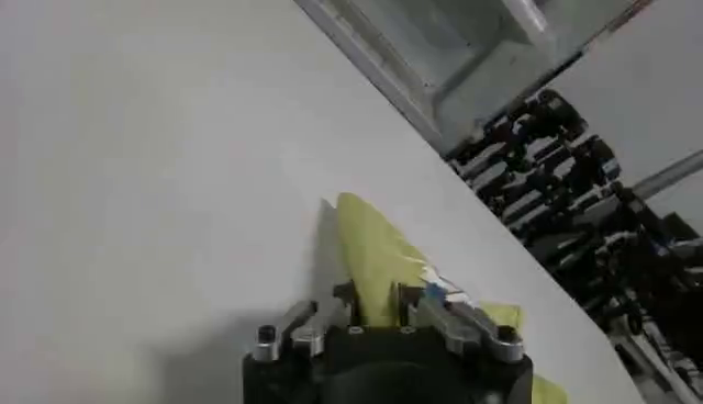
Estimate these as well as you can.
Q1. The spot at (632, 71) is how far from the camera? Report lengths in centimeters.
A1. 146.5

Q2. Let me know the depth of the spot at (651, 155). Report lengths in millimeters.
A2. 1635

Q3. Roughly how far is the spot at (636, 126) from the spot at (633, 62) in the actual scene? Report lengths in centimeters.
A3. 30.9

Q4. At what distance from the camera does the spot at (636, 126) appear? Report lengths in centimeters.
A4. 160.2

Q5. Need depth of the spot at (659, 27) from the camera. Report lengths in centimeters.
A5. 136.8

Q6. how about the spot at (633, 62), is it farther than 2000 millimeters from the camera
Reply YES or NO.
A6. NO

